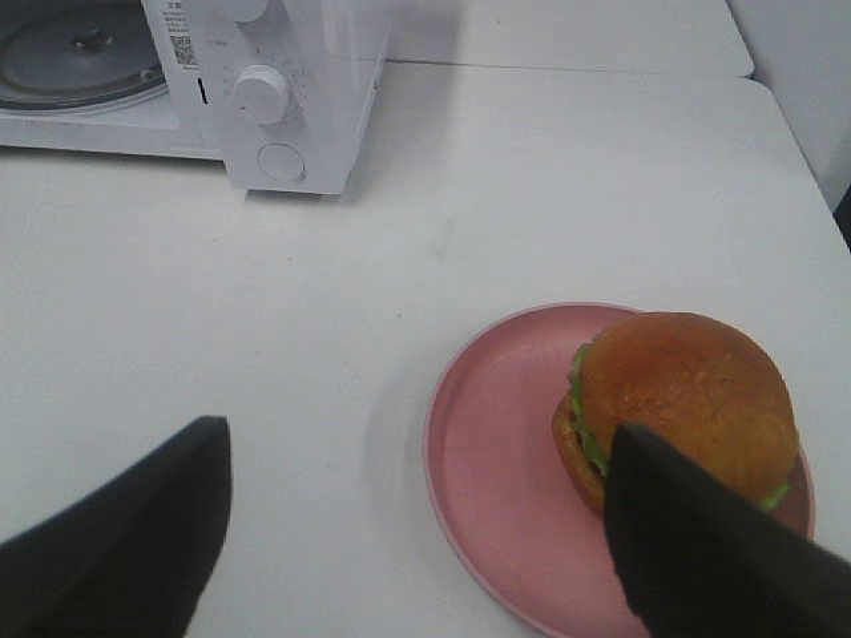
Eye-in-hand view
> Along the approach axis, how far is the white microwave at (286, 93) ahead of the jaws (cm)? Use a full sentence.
Along the tool axis, the white microwave at (286, 93) sits beyond the tool tip by 37.6 cm.
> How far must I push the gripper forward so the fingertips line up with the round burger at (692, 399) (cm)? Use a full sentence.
The forward distance from the fingertips along the approach axis to the round burger at (692, 399) is 15.3 cm.
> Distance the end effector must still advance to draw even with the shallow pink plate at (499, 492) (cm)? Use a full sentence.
Counting only the direction the gripper points, the shallow pink plate at (499, 492) is ahead of the jaw tips by 19.8 cm.
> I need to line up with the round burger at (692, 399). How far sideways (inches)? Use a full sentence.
In the left-right direction, the round burger at (692, 399) is displaced from the claw by 4.7 in right.
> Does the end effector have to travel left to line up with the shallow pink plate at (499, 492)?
No
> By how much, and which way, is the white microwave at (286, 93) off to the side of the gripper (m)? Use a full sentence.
I need to move sideways to line up with the white microwave at (286, 93), and the move is 0.087 m left.
